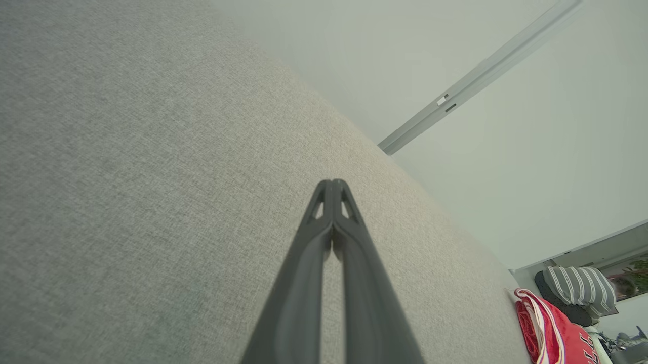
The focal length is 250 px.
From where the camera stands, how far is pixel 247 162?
20.3 centimetres

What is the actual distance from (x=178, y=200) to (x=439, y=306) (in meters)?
0.281

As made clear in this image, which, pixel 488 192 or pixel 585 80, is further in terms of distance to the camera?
pixel 488 192

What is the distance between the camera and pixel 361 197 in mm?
288

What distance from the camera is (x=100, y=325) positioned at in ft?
0.343

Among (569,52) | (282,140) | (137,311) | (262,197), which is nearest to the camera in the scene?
(137,311)

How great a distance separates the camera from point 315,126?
1.034 ft

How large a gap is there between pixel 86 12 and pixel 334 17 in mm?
509

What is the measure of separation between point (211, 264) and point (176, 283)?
0.067 ft

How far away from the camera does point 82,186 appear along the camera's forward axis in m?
0.124

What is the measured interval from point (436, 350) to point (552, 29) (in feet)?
2.266

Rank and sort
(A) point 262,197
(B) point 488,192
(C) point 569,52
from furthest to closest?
(B) point 488,192 > (C) point 569,52 > (A) point 262,197

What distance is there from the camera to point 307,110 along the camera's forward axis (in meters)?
0.323

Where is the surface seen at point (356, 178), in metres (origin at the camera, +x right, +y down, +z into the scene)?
(0.038, 0.003, 0.306)

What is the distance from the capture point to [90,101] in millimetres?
148

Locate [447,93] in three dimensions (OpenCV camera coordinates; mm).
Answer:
(328, -222, 660)

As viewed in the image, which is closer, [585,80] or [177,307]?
[177,307]

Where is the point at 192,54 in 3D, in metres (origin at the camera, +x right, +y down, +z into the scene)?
(-0.127, -0.117, 0.234)

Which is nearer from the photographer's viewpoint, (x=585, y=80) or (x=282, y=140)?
(x=282, y=140)

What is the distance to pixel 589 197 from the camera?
78.6cm

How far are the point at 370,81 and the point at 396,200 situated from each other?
0.438m

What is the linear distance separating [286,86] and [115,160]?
222mm

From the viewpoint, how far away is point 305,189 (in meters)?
0.232
